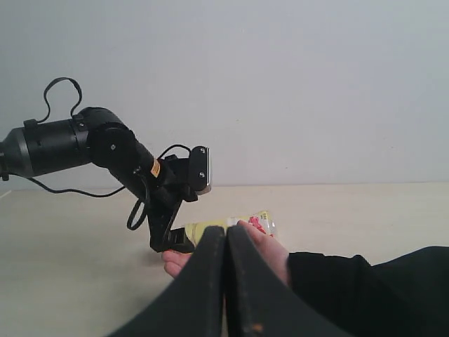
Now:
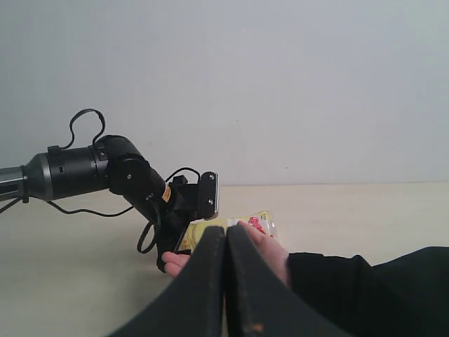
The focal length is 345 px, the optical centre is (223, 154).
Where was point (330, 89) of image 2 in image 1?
[330, 88]
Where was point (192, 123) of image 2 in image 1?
[192, 123]
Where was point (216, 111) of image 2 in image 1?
[216, 111]
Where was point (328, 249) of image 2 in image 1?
[329, 249]
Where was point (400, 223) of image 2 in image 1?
[400, 223]
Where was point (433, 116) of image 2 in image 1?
[433, 115]
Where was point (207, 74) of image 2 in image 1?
[206, 74]
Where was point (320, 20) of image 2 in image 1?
[321, 19]
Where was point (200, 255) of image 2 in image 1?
on the gripper
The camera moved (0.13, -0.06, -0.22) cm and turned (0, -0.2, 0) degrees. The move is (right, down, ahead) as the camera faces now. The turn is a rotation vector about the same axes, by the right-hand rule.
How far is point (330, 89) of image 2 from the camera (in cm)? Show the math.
Match in image 1: (330, 88)
Lens distortion: small
Without the rotation = (330, 88) rotated by (0, 0.2, 0) degrees = (331, 88)
Disparity in x = 331 − 330 = 1 px, too small to triangulate
Estimated depth ≈ 68.1 cm
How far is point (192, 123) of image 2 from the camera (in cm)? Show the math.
Match in image 1: (192, 123)
Lens distortion: small
Without the rotation = (192, 123) rotated by (0, 0.2, 0) degrees = (193, 123)
Disparity in x = 193 − 192 = 1 px, too small to triangulate
Estimated depth ≈ 78.4 cm
